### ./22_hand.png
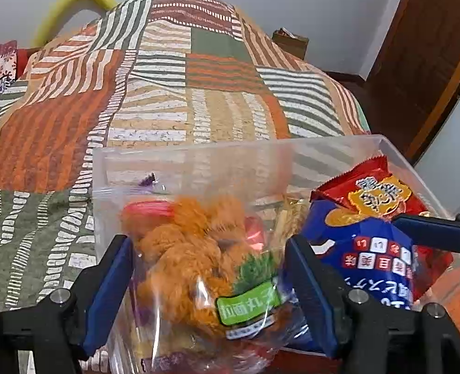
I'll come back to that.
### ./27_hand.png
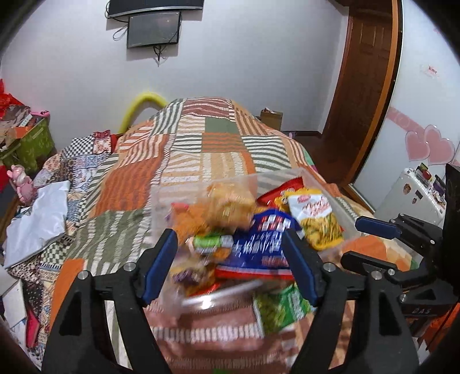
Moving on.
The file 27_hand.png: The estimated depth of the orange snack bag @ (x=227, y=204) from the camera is one hundred sixty-three millimetres.
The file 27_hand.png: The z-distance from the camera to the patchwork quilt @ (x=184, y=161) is three hundred seventy-four millimetres.
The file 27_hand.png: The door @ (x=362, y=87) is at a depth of one thousand three hundred nineteen millimetres.
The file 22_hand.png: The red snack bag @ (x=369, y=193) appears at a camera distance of one hundred ninety-five millimetres.
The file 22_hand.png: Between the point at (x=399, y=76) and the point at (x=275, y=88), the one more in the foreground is the point at (x=275, y=88).
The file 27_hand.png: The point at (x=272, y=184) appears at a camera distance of two hundred eighty-four millimetres.
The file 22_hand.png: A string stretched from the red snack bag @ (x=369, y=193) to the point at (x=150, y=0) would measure five hundred eighty-four millimetres.
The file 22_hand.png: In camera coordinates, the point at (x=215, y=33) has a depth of four hundred eighty-one millimetres.
